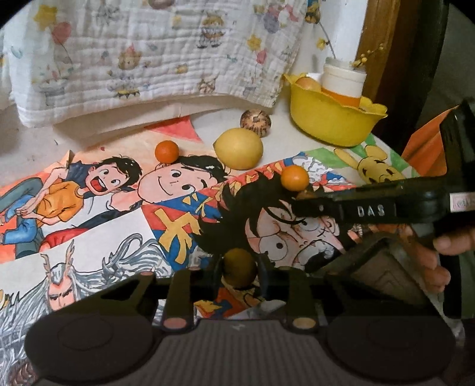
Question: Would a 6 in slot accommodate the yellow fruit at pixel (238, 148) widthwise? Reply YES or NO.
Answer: YES

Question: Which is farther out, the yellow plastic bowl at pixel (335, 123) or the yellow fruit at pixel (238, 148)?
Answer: The yellow plastic bowl is deeper.

